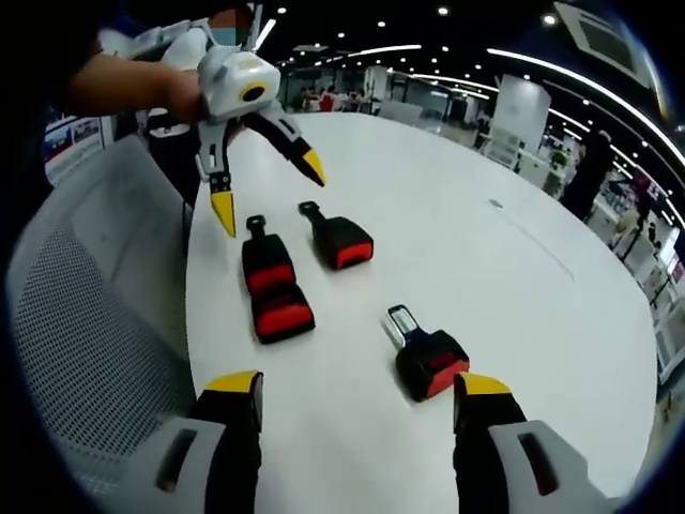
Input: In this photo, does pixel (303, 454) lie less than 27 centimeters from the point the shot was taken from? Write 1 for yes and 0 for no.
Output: 1
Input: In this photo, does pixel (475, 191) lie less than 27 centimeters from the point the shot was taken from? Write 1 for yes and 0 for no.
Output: 0
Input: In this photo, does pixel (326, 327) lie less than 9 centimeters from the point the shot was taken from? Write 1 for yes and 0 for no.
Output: 0
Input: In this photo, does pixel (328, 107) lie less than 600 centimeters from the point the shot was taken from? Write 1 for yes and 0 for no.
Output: 1
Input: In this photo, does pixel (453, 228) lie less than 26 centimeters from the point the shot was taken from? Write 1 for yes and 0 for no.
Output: 0
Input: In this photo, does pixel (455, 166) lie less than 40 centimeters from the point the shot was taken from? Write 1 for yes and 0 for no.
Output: 0
